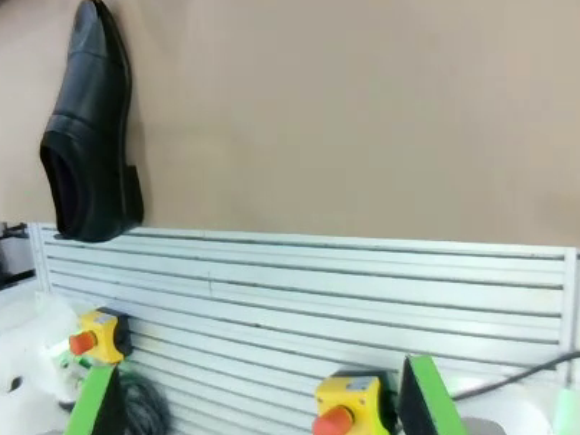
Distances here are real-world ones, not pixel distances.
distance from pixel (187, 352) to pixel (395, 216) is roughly 0.516 meters
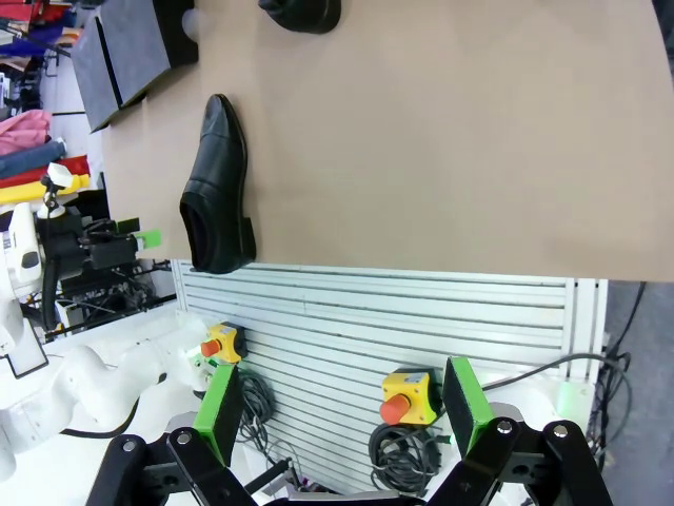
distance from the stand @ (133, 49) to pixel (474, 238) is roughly 0.675 meters
